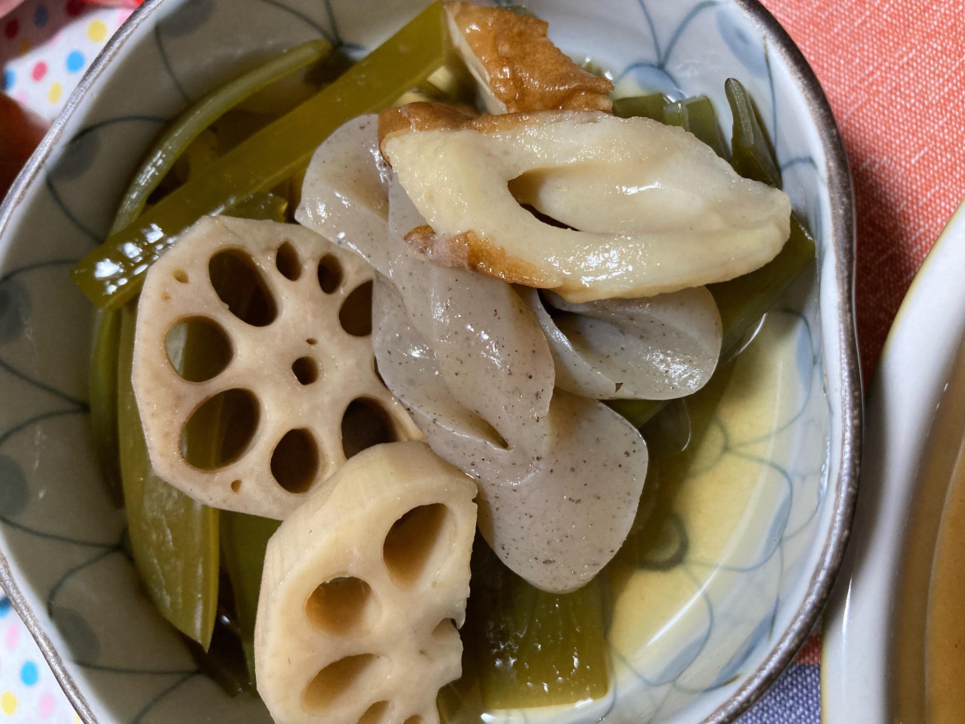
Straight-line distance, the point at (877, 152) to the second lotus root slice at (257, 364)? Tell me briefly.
About 10.4 centimetres, straight-line.
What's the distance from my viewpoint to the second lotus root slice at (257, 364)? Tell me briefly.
13.1 centimetres, roughly.
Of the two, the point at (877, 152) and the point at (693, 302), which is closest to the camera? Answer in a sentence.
It looks like the point at (693, 302) is nearer.
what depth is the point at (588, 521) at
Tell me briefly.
Depth: 12.6 centimetres.
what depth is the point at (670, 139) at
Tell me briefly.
About 11.7 centimetres.
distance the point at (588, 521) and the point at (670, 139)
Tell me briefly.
Around 5.4 centimetres.
